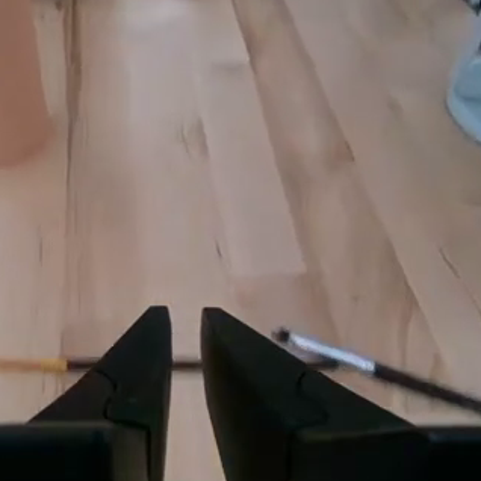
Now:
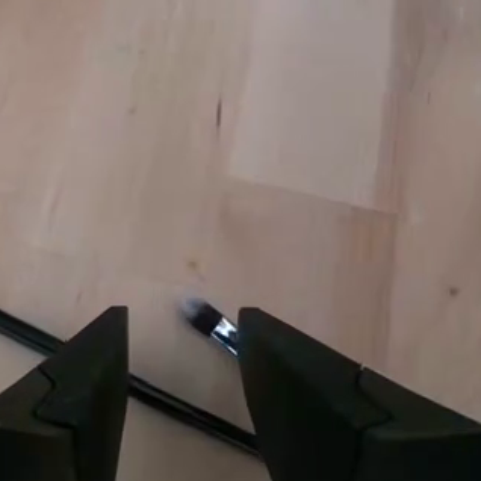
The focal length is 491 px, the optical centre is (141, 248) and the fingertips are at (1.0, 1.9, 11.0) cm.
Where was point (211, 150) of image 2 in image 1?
[221, 268]
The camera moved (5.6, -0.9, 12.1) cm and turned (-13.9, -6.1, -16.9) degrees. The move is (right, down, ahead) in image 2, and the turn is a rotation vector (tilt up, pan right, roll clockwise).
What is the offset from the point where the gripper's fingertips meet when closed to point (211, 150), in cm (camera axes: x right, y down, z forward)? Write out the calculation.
In image 1: (221, 268)
Lens distortion: small
Without the rotation = (221, 268) rotated by (13.9, 6.1, 16.9) degrees = (285, 180)
Disparity in x = 285 - 211 = 74 px
Pixels from centre = 285 - 141 = 144 px
Depth = (focal length * move right - pixels from centre * move ahead) / disparity = (491 * 5.6 - 144 * 12.1) / 74 = (2749.6 - 1742.4) / 74 = 1007.2 / 74 = 13.6 cm
Right of the camera = (x - centre x) * depth / focal length = (211 - 141) * 13.6 / 491 = 1.9 cm
Down from the camera = (y - centre y) * depth / focal length = (150 - 248) * 13.6 / 491 = -2.7 cm
Offset = (right, down, depth) - fingertips = (1.9, -2.7, 13.6) - (1.0, 1.9, 11.0) = (0.9, -4.6, 2.6) cm
Would closing now pinch that exact spot? no
